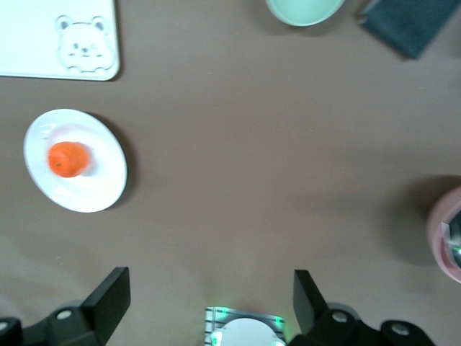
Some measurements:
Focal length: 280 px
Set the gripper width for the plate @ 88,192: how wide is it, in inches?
8.9 in or so.
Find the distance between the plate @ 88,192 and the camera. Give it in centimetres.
Its depth is about 62.5 cm.
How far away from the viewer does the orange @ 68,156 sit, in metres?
I'd estimate 0.550 m.
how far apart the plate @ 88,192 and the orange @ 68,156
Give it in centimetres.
Best guess: 10.7 cm.
